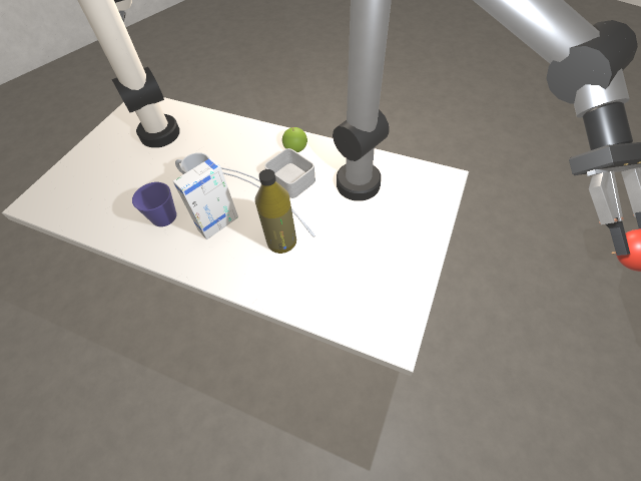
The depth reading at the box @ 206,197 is 81.3 cm.
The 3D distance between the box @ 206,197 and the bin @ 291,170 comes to 26.8 cm.
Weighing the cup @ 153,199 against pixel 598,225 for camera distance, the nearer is the cup @ 153,199.
